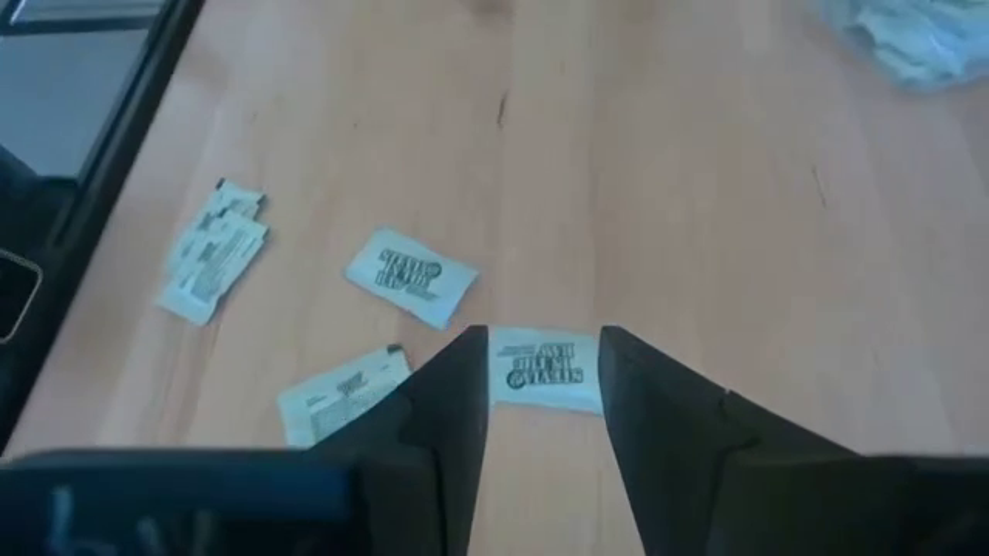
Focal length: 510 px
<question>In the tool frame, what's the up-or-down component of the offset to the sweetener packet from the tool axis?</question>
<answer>down: 6.3 centimeters</answer>
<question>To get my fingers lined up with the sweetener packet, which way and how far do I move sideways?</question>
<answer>right: 1.3 centimeters</answer>
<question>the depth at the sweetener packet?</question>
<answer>about 22.8 centimeters</answer>
